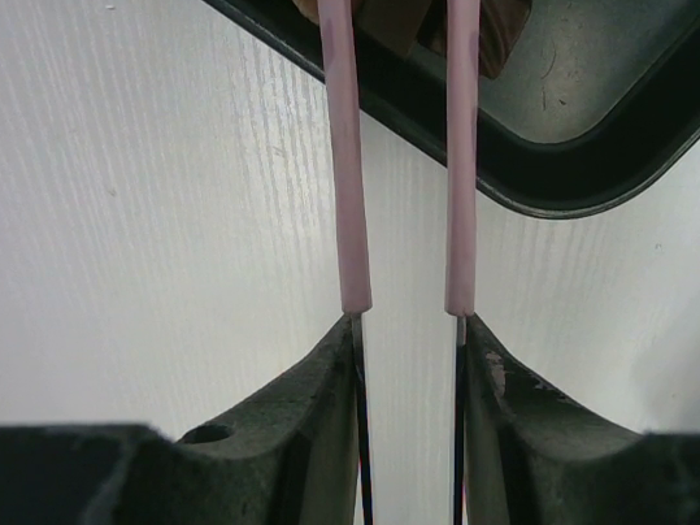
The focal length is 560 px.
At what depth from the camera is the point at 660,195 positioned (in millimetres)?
194

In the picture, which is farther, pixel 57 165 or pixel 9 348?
pixel 9 348

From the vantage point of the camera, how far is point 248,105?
187 mm

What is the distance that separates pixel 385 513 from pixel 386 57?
0.784ft

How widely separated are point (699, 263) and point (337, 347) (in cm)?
17.2

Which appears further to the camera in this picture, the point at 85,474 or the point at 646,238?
the point at 646,238

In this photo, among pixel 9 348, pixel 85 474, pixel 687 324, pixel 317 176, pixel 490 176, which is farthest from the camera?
pixel 9 348

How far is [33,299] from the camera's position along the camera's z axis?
23.4 cm

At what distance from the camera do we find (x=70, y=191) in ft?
0.679

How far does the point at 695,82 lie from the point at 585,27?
3.8 centimetres

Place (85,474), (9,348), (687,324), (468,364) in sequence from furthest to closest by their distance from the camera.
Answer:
(9,348) → (687,324) → (468,364) → (85,474)

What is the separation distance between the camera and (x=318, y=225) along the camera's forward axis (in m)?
0.209

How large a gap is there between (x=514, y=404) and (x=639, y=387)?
200 mm

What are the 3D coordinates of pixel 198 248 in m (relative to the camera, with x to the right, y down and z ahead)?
(-0.056, -0.005, 0.217)

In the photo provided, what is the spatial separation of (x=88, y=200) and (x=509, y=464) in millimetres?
187

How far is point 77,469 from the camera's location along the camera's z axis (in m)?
0.035

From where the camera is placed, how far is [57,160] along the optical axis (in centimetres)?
20.1

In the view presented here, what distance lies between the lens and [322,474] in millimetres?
76

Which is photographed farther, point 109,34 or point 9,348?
point 9,348

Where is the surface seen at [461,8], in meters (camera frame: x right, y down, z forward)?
(0.023, -0.052, 0.112)

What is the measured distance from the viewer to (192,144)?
195 millimetres

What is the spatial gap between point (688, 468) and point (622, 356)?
0.761ft

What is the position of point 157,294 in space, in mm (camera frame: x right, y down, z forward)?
(-74, 12, 230)
